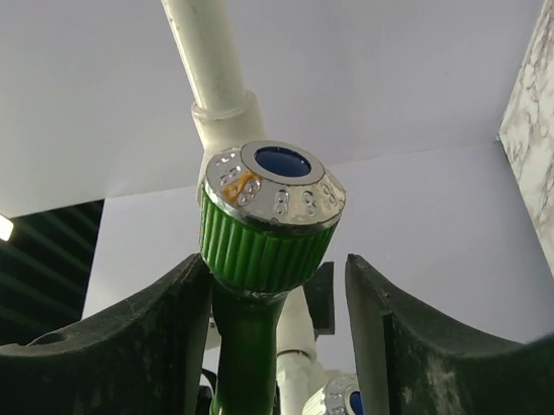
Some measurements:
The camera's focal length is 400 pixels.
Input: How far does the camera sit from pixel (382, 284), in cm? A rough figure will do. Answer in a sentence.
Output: Measured from the camera, pixel (382, 284) is 11 centimeters away.
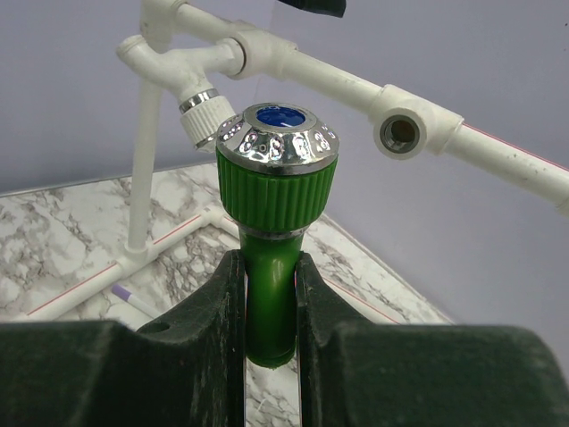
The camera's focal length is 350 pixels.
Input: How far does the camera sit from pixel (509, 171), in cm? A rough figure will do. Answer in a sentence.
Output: Measured from the camera, pixel (509, 171) is 24 centimeters away.
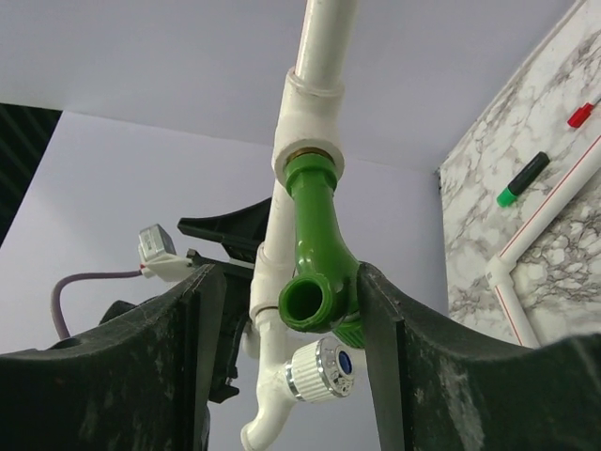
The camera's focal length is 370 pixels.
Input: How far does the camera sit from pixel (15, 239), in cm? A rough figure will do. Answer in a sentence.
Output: Measured from the camera, pixel (15, 239) is 72 centimeters away.
